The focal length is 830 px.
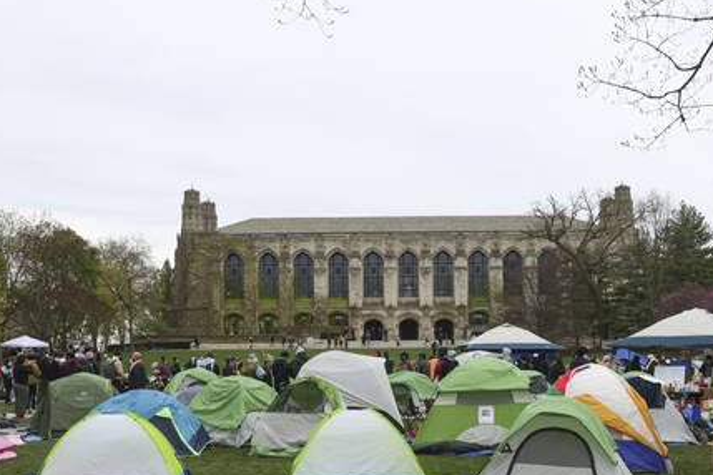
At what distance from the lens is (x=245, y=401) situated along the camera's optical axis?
1566 centimetres

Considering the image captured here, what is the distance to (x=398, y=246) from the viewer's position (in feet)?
243

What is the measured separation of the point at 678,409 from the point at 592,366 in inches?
165

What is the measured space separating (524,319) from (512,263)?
1997 centimetres

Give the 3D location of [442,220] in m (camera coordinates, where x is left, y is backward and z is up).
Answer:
(-8.38, -79.61, 1.67)

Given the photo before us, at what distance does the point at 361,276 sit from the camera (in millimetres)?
73698

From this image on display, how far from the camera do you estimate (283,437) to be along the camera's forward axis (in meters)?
13.7

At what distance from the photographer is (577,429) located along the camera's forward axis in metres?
9.03

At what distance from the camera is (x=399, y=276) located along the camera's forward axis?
74.6 m

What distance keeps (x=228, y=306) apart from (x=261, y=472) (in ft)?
205

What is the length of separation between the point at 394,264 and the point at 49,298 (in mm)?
34404

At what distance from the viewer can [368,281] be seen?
245 feet

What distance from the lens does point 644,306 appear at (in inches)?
2053

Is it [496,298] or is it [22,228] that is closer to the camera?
[22,228]

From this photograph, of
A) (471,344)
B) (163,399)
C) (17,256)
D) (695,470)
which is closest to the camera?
(695,470)

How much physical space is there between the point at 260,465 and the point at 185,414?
7.93 feet

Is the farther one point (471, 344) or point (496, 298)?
point (496, 298)

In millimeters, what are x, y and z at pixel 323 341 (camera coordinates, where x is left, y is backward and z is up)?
(2589, -64892, -8183)

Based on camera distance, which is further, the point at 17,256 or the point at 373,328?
the point at 373,328

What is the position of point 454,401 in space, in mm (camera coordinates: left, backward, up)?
(-1631, -13546, -2725)

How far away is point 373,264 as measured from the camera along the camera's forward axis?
246 feet

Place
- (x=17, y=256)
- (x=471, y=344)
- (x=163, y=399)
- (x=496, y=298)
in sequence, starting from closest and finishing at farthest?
(x=163, y=399) → (x=471, y=344) → (x=17, y=256) → (x=496, y=298)

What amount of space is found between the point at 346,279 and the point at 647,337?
5760cm
